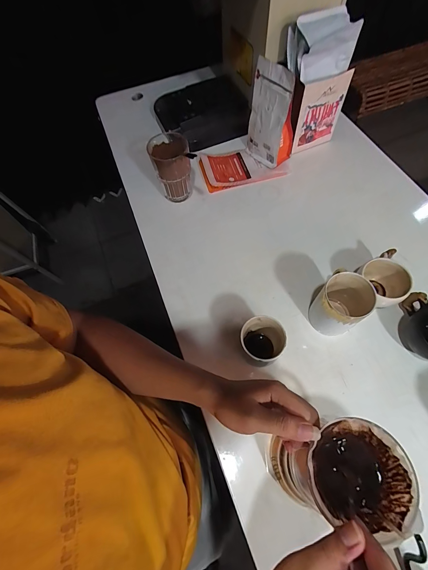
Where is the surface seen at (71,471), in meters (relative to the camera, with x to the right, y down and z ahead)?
(-0.101, 0.133, 0.194)

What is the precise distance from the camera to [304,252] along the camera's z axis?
0.540 meters

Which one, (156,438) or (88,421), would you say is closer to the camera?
(88,421)

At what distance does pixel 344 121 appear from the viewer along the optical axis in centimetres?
62.4

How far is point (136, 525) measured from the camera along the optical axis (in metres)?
0.247

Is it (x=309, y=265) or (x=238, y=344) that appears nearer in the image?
(x=238, y=344)

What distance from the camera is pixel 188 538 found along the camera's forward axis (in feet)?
1.170

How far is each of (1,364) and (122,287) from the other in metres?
1.507

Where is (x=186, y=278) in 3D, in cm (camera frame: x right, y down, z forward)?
(-5.4, -1.4, 53.7)

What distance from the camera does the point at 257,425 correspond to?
27.5 centimetres

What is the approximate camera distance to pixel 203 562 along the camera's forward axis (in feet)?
1.898

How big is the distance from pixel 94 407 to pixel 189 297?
29.7cm

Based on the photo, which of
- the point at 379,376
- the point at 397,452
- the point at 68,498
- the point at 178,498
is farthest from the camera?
the point at 379,376

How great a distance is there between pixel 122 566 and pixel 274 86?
69.8 cm

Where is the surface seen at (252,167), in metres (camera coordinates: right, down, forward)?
(0.092, -0.279, 0.648)

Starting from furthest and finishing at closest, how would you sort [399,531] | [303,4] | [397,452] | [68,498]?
[303,4]
[397,452]
[399,531]
[68,498]

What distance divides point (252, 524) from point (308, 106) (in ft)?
2.373

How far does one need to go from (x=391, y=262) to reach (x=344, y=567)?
41.0cm

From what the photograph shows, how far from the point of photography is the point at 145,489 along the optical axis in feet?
0.903

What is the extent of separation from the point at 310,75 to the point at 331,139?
0.163 meters

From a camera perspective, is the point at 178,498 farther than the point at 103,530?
Yes

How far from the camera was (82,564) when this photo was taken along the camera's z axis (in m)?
0.182

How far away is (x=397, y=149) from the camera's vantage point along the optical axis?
1753mm
